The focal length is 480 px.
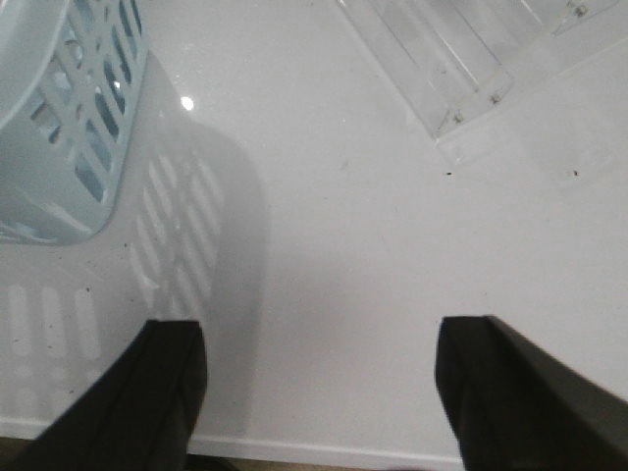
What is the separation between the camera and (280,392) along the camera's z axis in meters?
0.283

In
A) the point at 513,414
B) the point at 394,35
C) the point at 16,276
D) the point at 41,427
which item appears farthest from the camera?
the point at 394,35

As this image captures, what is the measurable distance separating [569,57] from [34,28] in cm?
35.9

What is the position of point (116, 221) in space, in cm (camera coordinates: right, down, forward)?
(-12.4, -0.2, 30.9)

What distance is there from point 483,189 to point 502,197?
0.014m

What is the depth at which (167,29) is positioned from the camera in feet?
1.161

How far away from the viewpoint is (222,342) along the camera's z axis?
0.290 m

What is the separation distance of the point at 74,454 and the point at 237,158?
267 mm

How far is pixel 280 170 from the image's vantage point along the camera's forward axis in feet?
1.067

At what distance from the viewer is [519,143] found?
33.9 centimetres

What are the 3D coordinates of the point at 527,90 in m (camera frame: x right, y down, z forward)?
(0.157, -0.097, 0.353)

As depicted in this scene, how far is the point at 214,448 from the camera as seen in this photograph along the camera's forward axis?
0.894ft

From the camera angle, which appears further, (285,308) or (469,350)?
(285,308)

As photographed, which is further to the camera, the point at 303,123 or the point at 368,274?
the point at 303,123

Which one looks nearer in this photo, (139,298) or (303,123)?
(139,298)

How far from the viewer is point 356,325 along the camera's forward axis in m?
0.296

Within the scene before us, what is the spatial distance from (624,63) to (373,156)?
0.209 m

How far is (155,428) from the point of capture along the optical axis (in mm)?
78

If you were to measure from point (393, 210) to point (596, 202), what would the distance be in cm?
13.7

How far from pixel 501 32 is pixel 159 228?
11.35 inches

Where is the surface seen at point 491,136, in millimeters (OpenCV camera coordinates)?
(126, -61, 340)

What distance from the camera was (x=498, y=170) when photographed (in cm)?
33.2

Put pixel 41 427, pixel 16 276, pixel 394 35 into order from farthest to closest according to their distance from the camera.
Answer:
1. pixel 394 35
2. pixel 16 276
3. pixel 41 427
